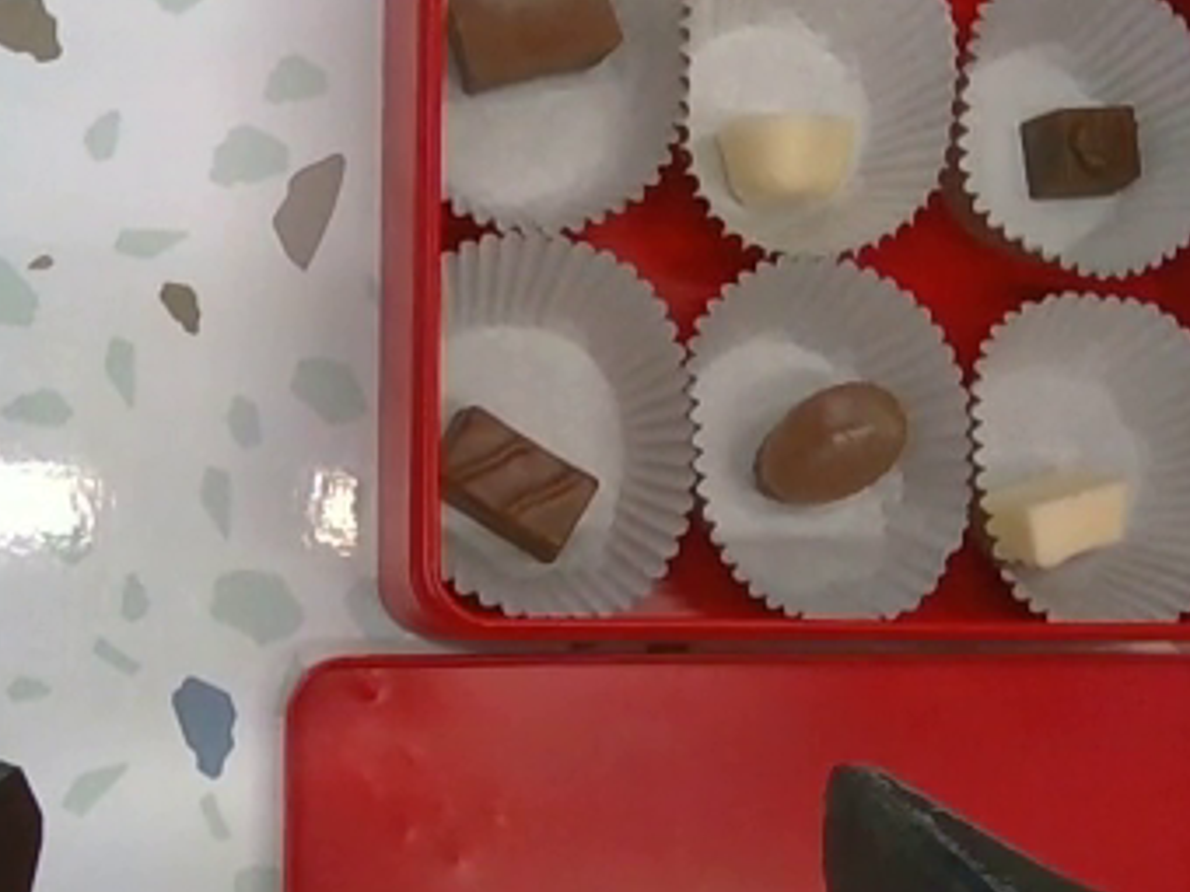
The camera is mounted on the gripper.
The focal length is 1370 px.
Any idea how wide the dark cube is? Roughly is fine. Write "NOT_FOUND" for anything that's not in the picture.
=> around 0.03 m
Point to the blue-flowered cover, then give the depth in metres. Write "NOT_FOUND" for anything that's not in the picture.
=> NOT_FOUND
